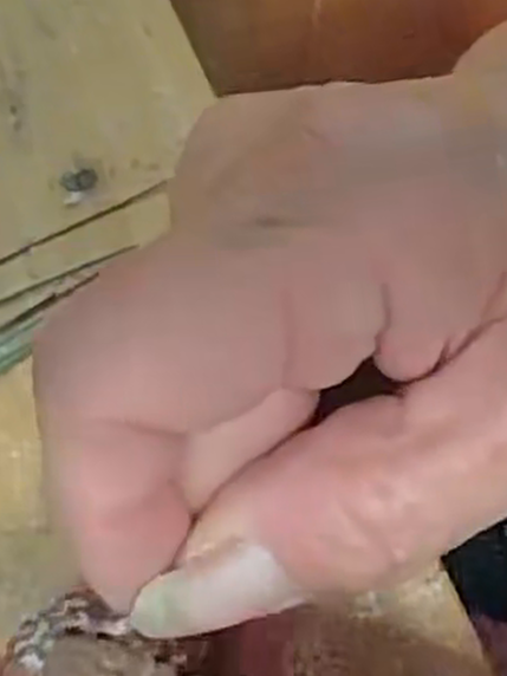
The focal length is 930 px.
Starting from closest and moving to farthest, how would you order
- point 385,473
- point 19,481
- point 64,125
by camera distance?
point 385,473, point 19,481, point 64,125

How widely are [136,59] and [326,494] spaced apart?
6.14 inches

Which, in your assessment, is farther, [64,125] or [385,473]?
[64,125]

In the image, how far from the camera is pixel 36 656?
0.125m

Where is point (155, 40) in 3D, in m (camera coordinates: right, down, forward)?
(-0.026, -0.080, 0.241)

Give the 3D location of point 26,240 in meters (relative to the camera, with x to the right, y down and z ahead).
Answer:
(-0.055, -0.024, 0.224)

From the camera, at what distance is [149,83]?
0.237 metres

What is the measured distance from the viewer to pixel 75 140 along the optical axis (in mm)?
233

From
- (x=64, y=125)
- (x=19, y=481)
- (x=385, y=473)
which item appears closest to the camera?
(x=385, y=473)

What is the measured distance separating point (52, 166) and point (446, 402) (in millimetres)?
143

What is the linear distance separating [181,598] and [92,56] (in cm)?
16.2

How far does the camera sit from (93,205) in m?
0.227

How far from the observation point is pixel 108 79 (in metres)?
0.238

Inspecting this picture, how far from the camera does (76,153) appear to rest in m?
0.232

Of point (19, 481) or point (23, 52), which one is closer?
point (19, 481)

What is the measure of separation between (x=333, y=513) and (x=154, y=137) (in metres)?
0.138

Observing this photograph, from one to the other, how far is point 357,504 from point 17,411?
11.1cm

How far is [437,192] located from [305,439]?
38 millimetres

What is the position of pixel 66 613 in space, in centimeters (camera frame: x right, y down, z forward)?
(-2.5, 3.6, 12.8)

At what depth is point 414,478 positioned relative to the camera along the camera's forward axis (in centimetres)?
12.0

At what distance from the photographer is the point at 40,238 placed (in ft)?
0.736

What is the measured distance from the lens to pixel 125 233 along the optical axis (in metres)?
0.223
